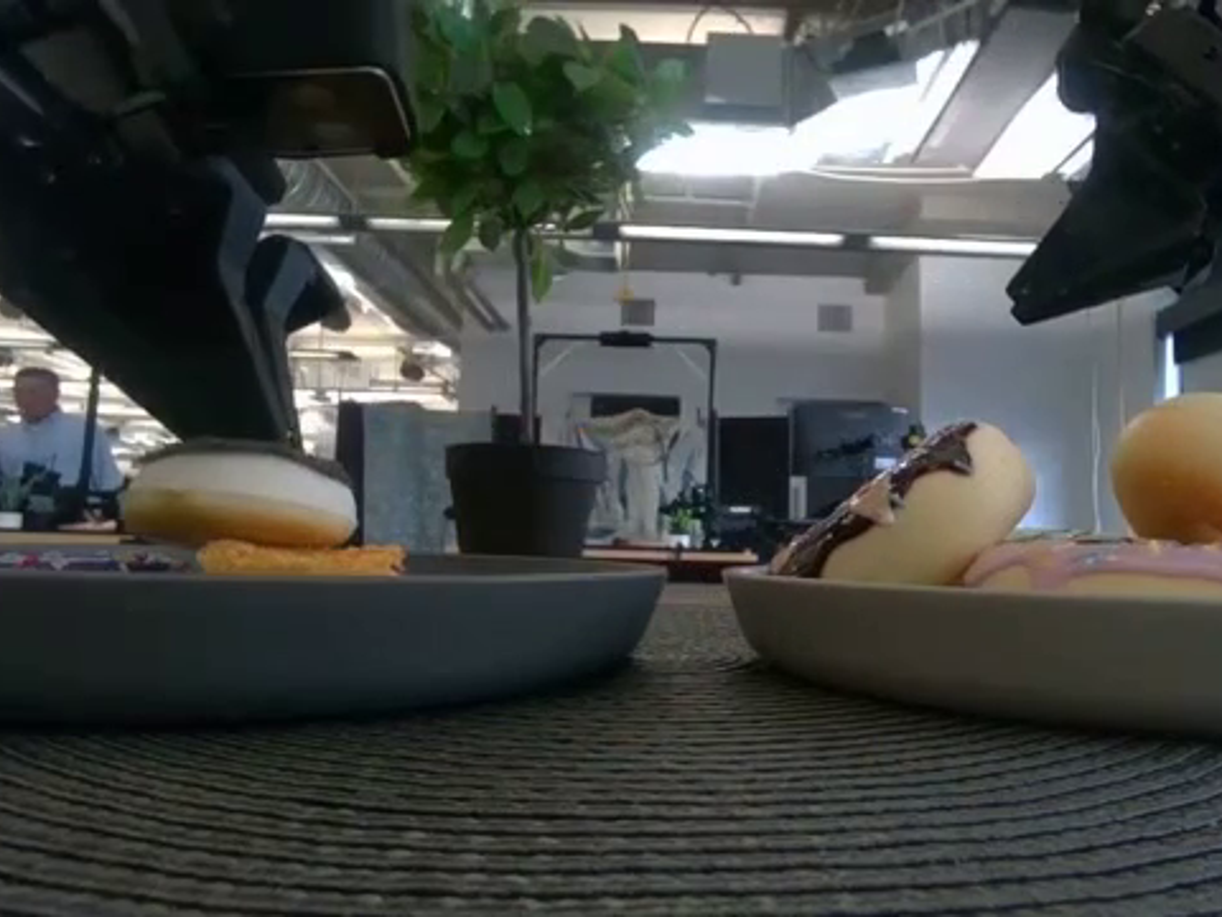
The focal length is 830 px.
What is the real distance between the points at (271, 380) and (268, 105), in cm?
7.6
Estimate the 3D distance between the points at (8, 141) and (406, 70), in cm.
9.9
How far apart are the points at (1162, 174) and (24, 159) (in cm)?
35.8
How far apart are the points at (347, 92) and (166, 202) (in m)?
0.061
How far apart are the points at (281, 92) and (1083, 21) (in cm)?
33.1
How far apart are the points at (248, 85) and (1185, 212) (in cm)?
32.6
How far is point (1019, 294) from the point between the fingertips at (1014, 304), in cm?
1.8
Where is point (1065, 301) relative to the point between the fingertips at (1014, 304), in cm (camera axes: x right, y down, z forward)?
2.6, -0.2, 0.5
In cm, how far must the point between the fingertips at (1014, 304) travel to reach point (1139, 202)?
6.5
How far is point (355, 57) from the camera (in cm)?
21.1
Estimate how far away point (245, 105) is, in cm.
22.5
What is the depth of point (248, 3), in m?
0.208
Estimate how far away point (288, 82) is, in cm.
21.9
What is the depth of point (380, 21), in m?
0.217
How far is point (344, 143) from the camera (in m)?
0.251
